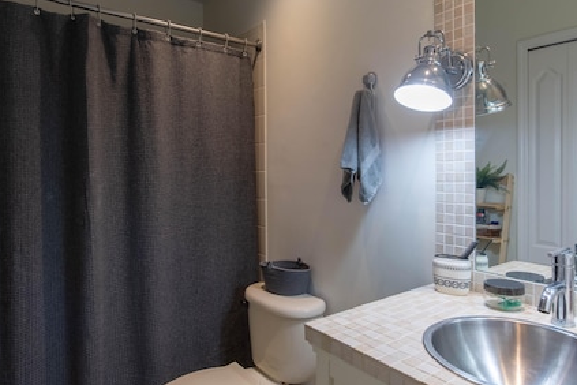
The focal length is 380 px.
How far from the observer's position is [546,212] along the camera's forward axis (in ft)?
3.38

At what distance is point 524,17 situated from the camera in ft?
3.42

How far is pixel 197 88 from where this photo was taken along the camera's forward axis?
181 centimetres

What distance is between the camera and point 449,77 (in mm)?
1130

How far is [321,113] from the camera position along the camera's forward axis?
163cm

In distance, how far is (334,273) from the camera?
1610mm

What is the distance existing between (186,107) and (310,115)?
588 mm

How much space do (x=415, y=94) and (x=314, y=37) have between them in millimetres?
680

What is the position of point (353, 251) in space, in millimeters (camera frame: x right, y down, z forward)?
(259, 233, 1519)

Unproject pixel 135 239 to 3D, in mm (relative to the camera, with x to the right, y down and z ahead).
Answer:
(-670, 205, 1691)

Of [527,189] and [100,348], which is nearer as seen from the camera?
[527,189]

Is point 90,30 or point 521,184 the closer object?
point 521,184

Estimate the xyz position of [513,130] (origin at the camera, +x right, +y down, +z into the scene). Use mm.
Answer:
(640, -177, 1078)

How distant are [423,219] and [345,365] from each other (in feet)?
1.96

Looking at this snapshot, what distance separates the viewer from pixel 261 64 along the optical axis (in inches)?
78.3

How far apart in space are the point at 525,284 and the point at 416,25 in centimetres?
85

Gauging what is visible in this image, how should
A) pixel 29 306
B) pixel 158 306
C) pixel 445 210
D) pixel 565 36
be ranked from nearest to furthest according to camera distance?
pixel 565 36 < pixel 445 210 < pixel 29 306 < pixel 158 306

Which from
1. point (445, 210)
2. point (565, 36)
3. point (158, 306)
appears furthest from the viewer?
point (158, 306)

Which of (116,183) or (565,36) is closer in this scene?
(565,36)

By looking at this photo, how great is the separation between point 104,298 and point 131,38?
1.11 meters

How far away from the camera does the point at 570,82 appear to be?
97 cm

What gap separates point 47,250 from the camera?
5.03 ft

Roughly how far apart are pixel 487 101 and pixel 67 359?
1.82 metres
